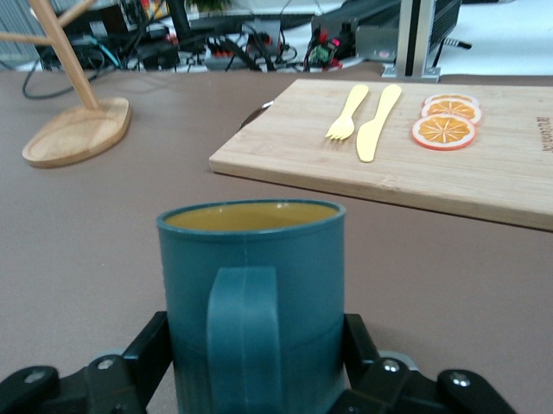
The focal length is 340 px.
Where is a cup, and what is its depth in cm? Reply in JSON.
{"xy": [254, 266], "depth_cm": 10.5}
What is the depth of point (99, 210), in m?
0.338
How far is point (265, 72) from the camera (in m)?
0.613
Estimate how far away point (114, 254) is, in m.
0.284
